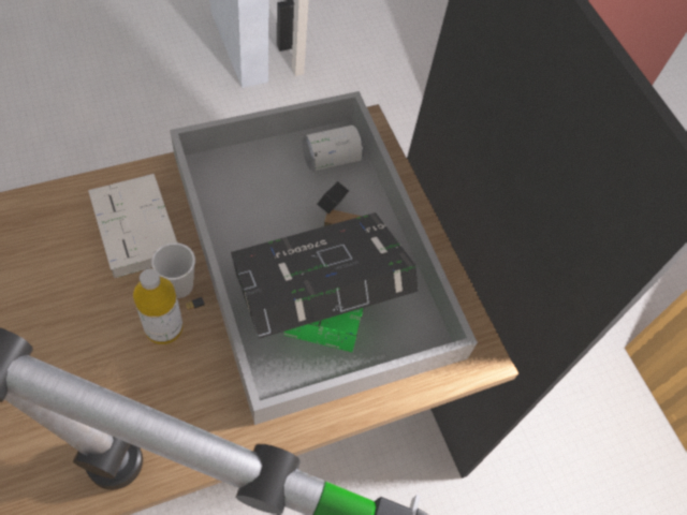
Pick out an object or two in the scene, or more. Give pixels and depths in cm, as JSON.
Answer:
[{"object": "bottle", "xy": [158, 308], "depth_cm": 118.4}, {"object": "can", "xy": [333, 148], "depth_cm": 146.6}, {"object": "cup", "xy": [176, 266], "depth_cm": 134.8}, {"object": "block", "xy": [333, 197], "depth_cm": 139.6}]

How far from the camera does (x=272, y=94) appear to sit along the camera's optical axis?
9.304ft

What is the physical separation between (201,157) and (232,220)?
0.168 metres

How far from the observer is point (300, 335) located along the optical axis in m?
1.308

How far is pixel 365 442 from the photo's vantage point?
2186 mm

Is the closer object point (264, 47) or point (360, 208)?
point (360, 208)

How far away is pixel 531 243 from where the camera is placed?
139.6cm

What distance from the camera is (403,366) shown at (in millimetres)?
1244

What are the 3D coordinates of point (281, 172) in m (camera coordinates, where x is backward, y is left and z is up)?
(-1.507, 0.127, 0.175)

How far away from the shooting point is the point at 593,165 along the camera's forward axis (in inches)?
45.31

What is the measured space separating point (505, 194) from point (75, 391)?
893 mm

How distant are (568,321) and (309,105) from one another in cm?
66.6

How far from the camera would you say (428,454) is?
218.5cm

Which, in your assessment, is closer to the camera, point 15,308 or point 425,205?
point 15,308

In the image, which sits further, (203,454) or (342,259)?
(342,259)

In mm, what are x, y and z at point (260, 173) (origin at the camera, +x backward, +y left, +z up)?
(-1501, 170, 172)

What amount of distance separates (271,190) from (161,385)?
45.1 cm

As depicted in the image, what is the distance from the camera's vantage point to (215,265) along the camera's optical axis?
1.303 m
